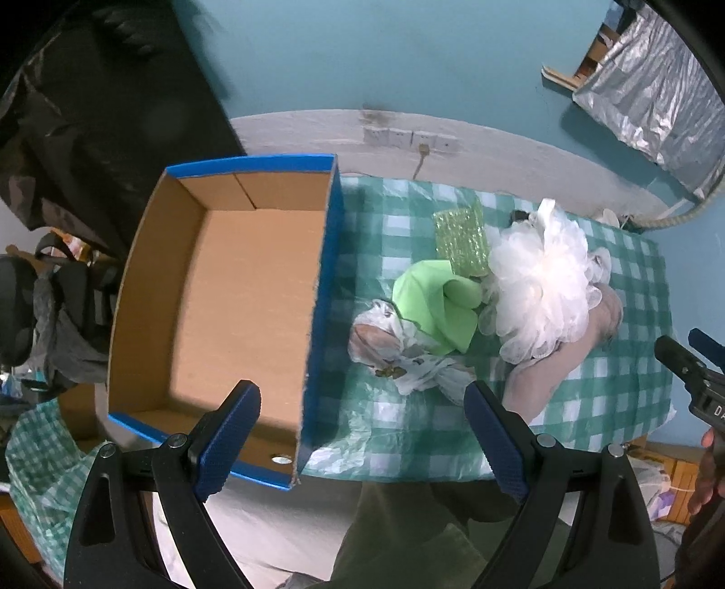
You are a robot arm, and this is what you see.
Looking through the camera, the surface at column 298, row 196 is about 14.0 inches away.
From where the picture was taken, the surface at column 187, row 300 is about 14.5 inches away.
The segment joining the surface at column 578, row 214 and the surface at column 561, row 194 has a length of 8.8 inches.
